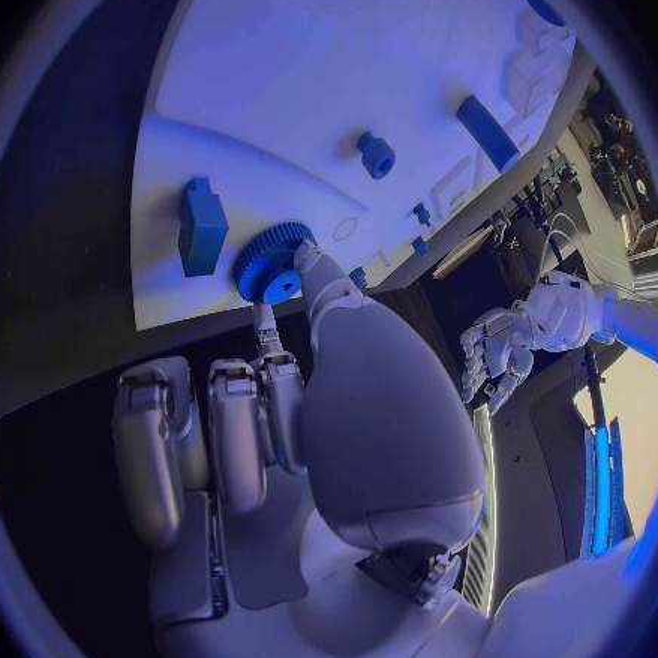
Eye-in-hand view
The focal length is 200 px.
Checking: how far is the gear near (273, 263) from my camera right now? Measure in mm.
120 millimetres
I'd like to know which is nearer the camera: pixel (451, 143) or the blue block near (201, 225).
the blue block near (201, 225)
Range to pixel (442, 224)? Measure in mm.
298 millimetres
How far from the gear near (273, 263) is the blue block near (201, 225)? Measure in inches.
2.6 inches
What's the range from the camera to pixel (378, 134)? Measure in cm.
8.4 centimetres
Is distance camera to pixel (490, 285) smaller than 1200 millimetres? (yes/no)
no
